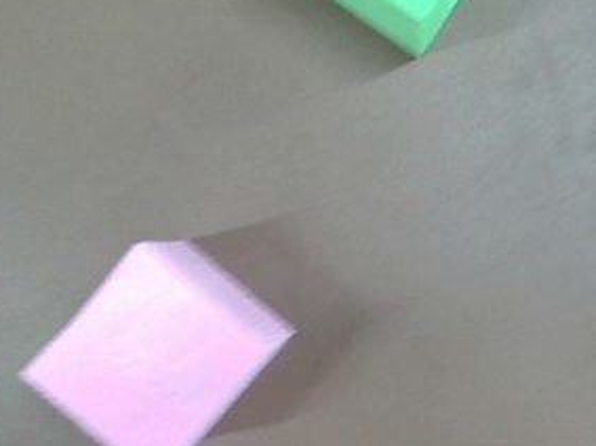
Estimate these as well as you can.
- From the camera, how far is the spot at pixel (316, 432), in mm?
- 348 mm
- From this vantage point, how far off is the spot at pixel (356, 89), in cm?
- 34.7 cm
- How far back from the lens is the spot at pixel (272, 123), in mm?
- 352 mm
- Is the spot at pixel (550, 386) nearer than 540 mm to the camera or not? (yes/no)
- yes
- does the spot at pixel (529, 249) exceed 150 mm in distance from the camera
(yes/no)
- yes
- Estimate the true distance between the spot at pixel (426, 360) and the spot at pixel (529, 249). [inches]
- 2.5 in
